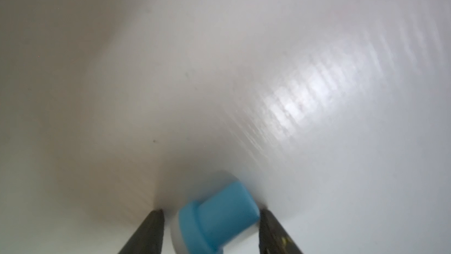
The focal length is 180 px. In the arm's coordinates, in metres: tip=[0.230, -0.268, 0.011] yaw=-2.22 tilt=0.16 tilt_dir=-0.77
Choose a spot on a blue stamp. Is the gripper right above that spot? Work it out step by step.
Blue stamp: at (221, 217)
Where the gripper would land: (210, 219)
Gap right in the image ≈ 0.004 m
Gap up in the image ≈ 0.016 m
Image right, in the arm's axes = (cos(yaw), sin(yaw)) = (cos(-2.22), sin(-2.22)) = (-0.605, -0.797)
Image up, in the arm's axes = (-sin(yaw), cos(yaw)) = (0.797, -0.605)
Move = gap right · image right + gap up · image up = 0.004 · (-0.605, -0.797) + 0.016 · (0.797, -0.605) = (0.010, -0.013) m
New position = tip + move = (0.230, -0.268) + (0.010, -0.013) = (0.240, -0.281) m
Length of the move = √(0.010² + (-0.013)²) = 0.016 m
Lined up (within 0.02 m)? 0.016 < 0.02, so yes
